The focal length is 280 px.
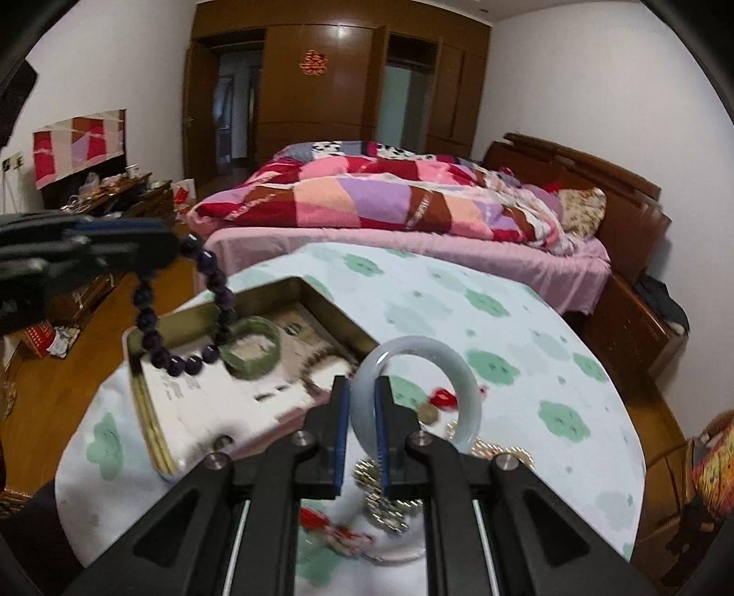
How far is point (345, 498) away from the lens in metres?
0.17

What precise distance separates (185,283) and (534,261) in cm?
177.3

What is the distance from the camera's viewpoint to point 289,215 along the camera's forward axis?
2.802 feet

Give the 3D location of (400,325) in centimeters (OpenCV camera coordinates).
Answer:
(5.0, 1.5, 32.8)

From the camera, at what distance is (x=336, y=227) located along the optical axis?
2.919ft

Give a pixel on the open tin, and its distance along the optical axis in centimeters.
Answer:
(192, 316), 23.7 centimeters

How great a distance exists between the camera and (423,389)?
0.26 meters

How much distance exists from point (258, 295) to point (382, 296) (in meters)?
0.16

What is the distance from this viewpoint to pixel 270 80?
221.4cm

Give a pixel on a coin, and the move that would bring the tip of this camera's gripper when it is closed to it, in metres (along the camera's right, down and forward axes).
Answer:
(426, 412), offset (0.060, 0.053, 0.108)

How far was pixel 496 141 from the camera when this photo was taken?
2458 mm

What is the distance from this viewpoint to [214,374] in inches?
9.12

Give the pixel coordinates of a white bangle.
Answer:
(464, 390)

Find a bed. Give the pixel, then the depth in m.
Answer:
(413, 201), 0.937 m

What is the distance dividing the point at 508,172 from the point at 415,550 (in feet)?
8.43

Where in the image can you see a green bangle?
[250, 348]

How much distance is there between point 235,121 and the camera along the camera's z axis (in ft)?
11.92

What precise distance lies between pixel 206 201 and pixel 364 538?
1.02 metres

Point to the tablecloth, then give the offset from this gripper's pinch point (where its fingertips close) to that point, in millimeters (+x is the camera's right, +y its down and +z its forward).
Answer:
[527, 321], offset (241, -25, 221)

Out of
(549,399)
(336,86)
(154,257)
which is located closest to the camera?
(154,257)

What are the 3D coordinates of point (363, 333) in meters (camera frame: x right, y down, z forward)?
(0.004, 0.018, 0.249)

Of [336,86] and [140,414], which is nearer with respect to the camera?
[140,414]

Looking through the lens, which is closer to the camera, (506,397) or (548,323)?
(506,397)
